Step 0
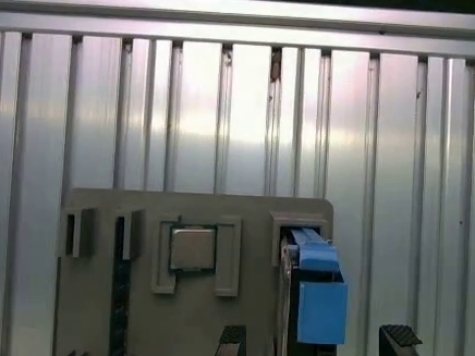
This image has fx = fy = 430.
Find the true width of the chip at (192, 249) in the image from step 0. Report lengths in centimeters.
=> The estimated width of the chip at (192, 249) in the image from step 0 is 3.3cm.
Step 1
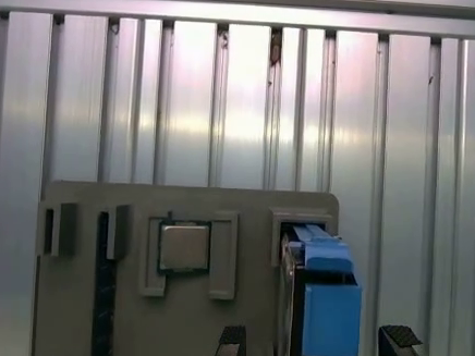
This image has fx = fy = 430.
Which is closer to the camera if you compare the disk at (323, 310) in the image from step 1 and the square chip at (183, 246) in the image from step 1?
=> Of the two, the disk at (323, 310) in the image from step 1 and the square chip at (183, 246) in the image from step 1, the one nearest the camera is the disk.
